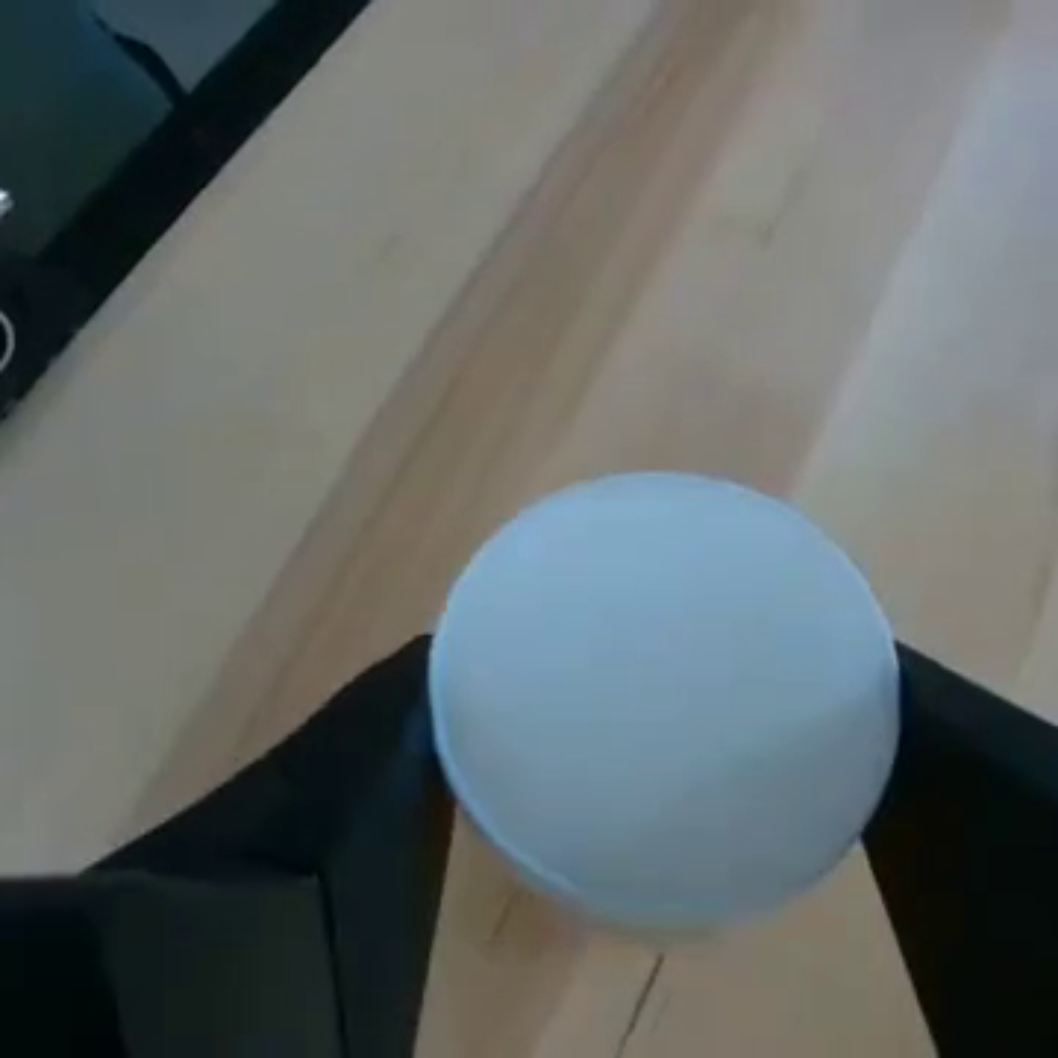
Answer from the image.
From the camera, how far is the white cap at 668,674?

~8.9 centimetres.

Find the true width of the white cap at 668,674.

~4.3 centimetres.

